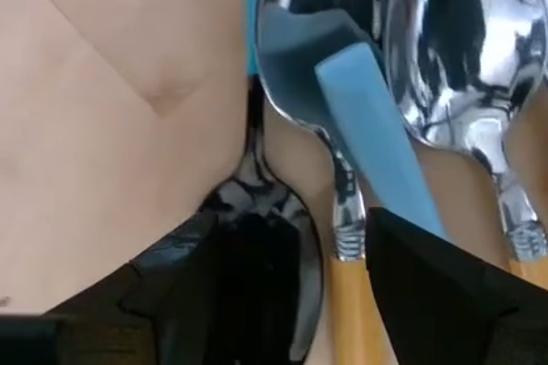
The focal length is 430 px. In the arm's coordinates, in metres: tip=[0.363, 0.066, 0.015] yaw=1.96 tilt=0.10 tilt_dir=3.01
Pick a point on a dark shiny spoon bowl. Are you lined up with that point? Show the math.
Dark shiny spoon bowl: at (266, 314)
Spot straight below the gripper: (284, 221)
Error right in the image ≈ -0.005 m
Error up in the image ≈ -0.026 m
Image right, in the arm's axes = (cos(yaw), sin(yaw)) = (cos(1.96), sin(1.96)) = (-0.379, 0.925)
Image up, in the arm's axes = (-sin(yaw), cos(yaw)) = (-0.925, -0.379)
Move = error right × image right + error up × image up = -0.005 × (-0.379, 0.925) + (-0.026) × (-0.925, -0.379) = (0.026, 0.005) m
Goal = tip + move = (0.363, 0.066) + (0.026, 0.005) = (0.389, 0.071) m
Length of the move = √(0.026² + 0.005²) = 0.026 m
Lined up (within 0.02 m)? 0.026 ≥ 0.02, so no
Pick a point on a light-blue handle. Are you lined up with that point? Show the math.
Light-blue handle: at (357, 95)
Spot straight below the gripper: (284, 221)
Error right in the image ≈ 0.018 m
Error up in the image ≈ 0.034 m
Image right, in the arm's axes = (cos(yaw), sin(yaw)) = (cos(1.96), sin(1.96)) = (-0.379, 0.925)
Image up, in the arm's axes = (-sin(yaw), cos(yaw)) = (-0.925, -0.379)
Move = error right × image right + error up × image up = 0.018 × (-0.379, 0.925) + 0.034 × (-0.925, -0.379) = (-0.038, 0.004) m
Goal = tip + move = (0.363, 0.066) + (-0.038, 0.004) = (0.325, 0.070) m
Length of the move = √((-0.038)² + 0.004²) = 0.038 m
Lined up (within 0.02 m)? 0.038 ≥ 0.02, so no
